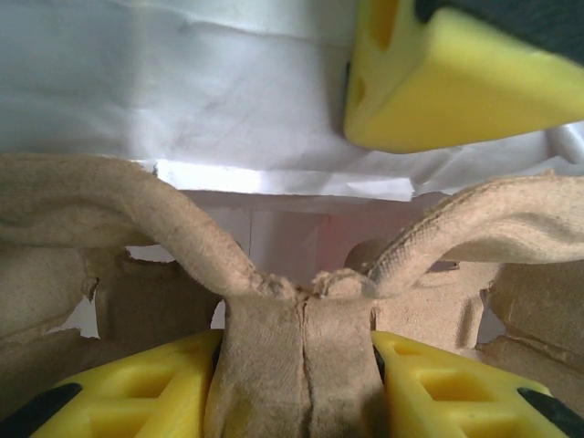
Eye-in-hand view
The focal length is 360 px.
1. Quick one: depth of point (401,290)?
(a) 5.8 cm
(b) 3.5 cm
a
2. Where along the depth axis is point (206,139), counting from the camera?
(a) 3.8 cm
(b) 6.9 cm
b
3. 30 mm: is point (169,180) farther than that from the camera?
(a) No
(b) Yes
b
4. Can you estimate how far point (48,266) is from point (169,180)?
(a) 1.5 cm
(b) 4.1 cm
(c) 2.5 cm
b
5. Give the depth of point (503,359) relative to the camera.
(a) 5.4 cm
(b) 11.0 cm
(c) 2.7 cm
b
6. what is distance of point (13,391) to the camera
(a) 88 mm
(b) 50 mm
a
